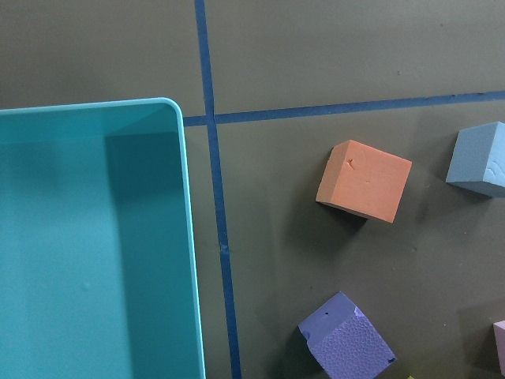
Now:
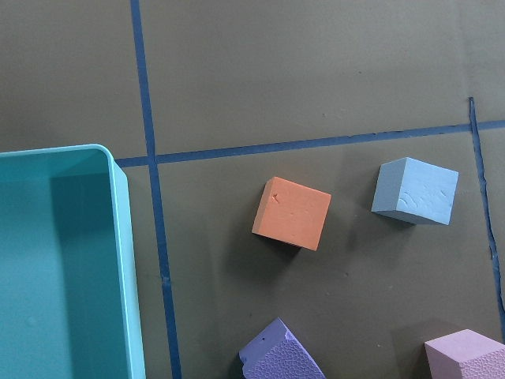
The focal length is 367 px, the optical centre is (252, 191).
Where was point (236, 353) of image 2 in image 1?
[295, 326]
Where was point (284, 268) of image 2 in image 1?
[348, 240]
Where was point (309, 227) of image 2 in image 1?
[386, 197]
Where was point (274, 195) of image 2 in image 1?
[349, 160]
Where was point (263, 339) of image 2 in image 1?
[327, 314]
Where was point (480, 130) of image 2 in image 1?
out of view
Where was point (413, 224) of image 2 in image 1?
[491, 197]
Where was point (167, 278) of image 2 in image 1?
[225, 246]
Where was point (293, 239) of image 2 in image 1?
[367, 210]
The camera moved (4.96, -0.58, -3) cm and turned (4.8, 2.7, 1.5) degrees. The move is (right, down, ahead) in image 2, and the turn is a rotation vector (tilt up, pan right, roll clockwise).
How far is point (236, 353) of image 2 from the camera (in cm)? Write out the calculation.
In image 1: (295, 326)
Lens distortion: small
With the camera's turn undone = (295, 326) rotated by (-4.8, -2.7, -1.5) degrees = (283, 360)
Parallax in x = 283 - 236 = 47 px
Pixels from centre = 283 - 252 = 31 px
Depth = (focal length · move right - pixels from centre · move ahead) / parallax = (367 · 4.96 - 31 · (-3)) / 47 = (1820.32 - (-93)) / 47 = 1913.32 / 47 = 40.7 cm
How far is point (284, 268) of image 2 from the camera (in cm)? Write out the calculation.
In image 1: (348, 240)
Lens distortion: small
With the camera's turn undone = (348, 240) rotated by (-4.8, -2.7, -1.5) degrees = (333, 269)
Parallax in x = 333 - 284 = 49 px
Pixels from centre = 333 - 252 = 81 px
Depth = (focal length · move right - pixels from centre · move ahead) / parallax = (367 · 4.96 - 81 · (-3)) / 49 = (1820.32 - (-243)) / 49 = 2063.32 / 49 = 42.1 cm
